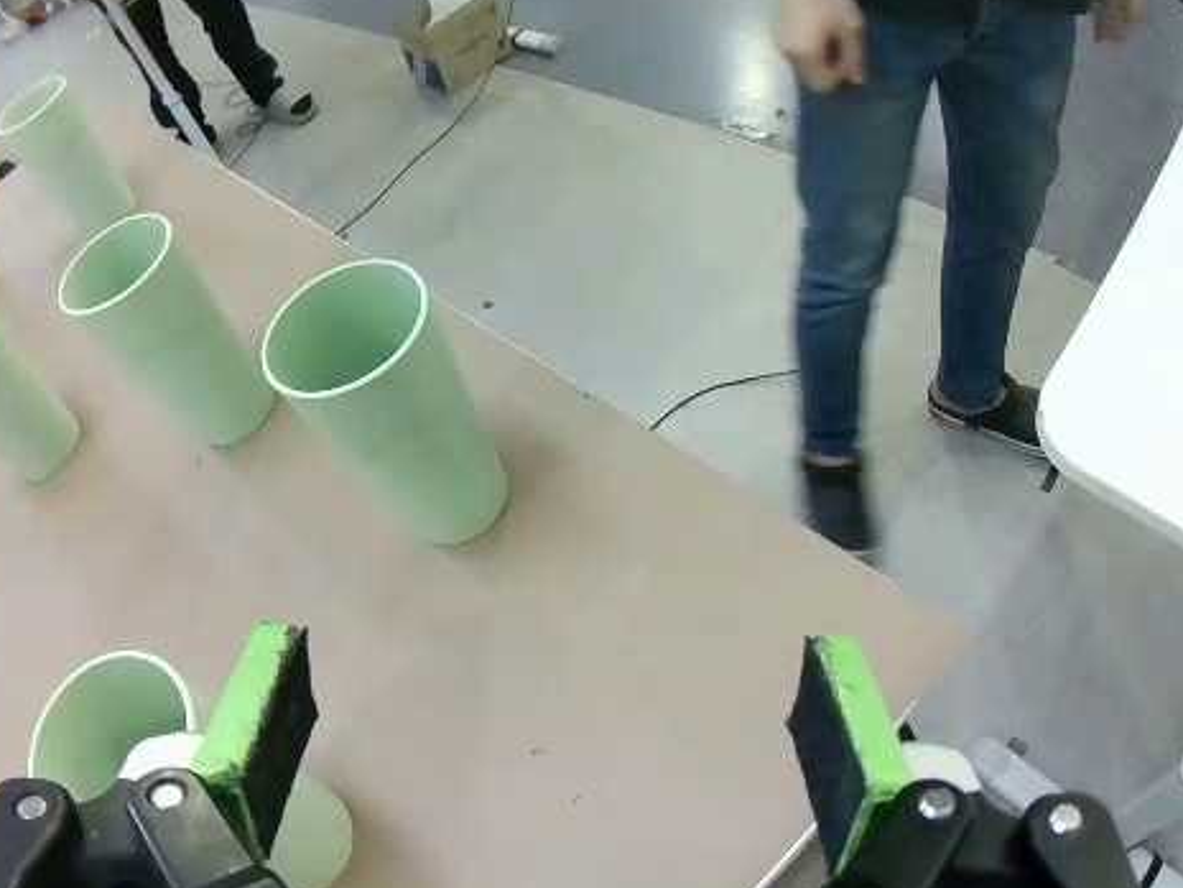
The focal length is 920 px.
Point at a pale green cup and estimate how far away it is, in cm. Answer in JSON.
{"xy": [396, 376], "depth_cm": 41.9}
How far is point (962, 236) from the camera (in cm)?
117.5
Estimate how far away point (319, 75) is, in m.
3.024
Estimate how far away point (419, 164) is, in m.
2.486
